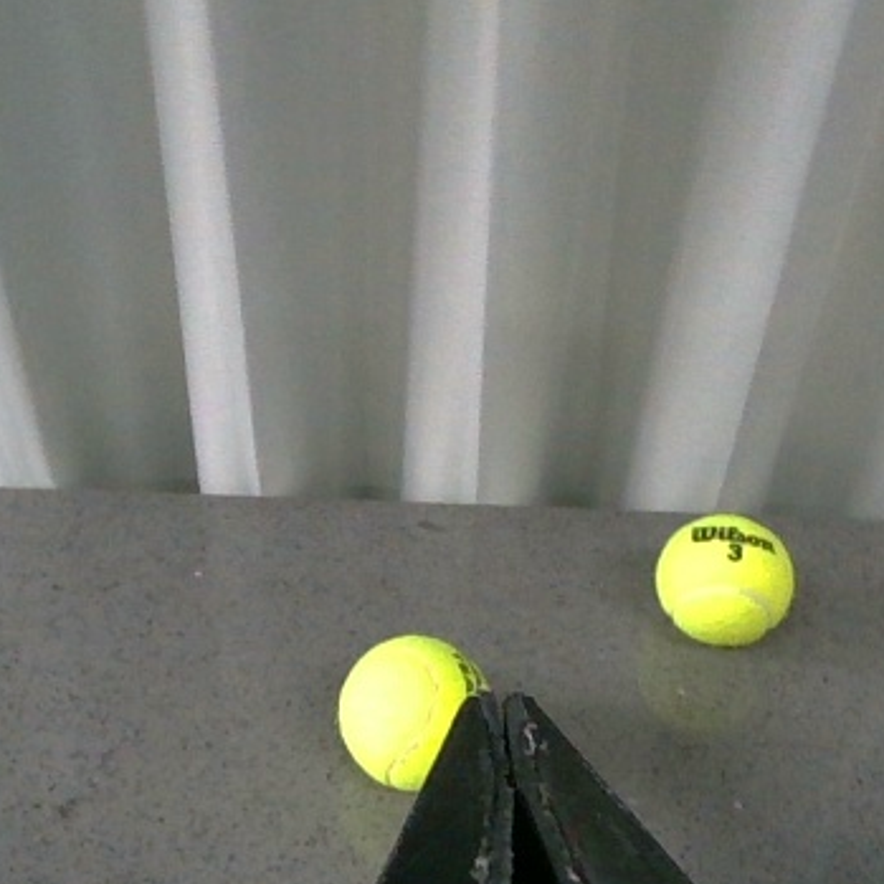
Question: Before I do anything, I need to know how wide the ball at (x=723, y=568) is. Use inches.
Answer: 2.7 inches

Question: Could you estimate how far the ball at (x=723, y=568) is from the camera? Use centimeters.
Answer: 51.0 centimeters

